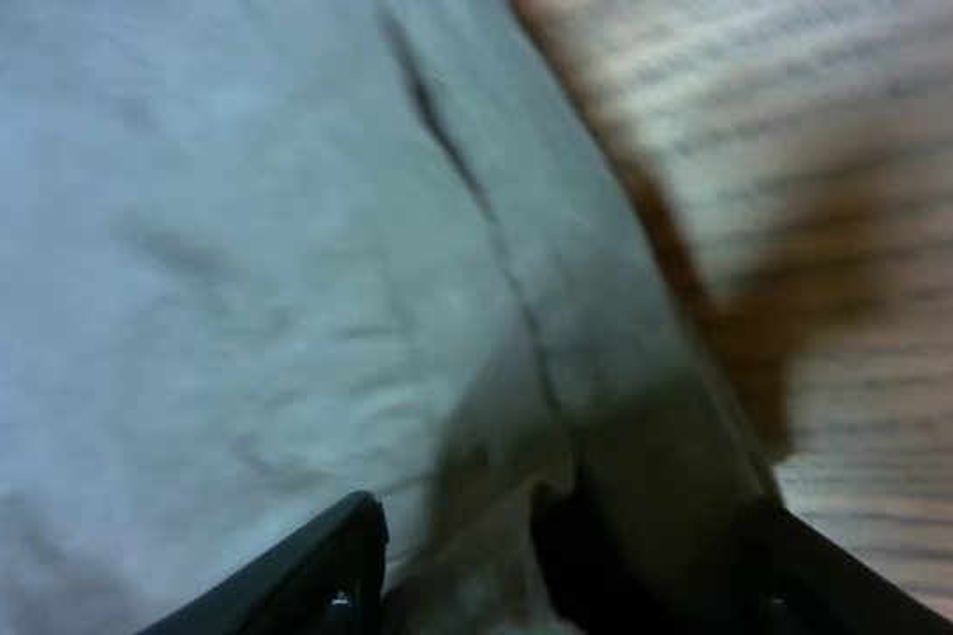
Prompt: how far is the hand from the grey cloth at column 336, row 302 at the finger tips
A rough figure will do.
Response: approx. 10 centimetres

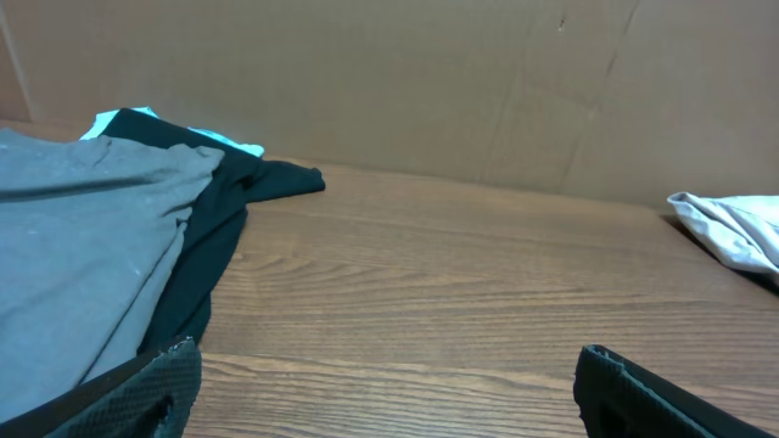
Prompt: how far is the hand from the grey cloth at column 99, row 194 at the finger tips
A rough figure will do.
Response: approx. 39 centimetres

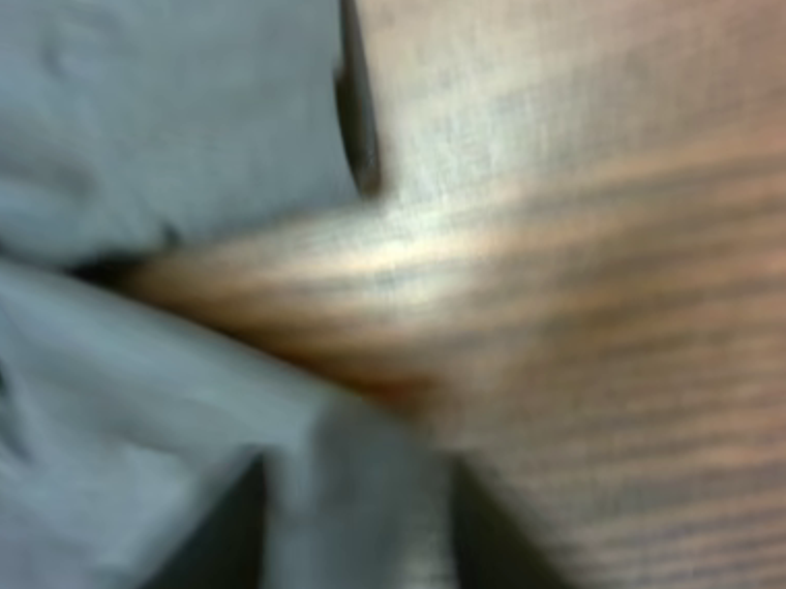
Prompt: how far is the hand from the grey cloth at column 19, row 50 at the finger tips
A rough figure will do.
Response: approx. 15 centimetres

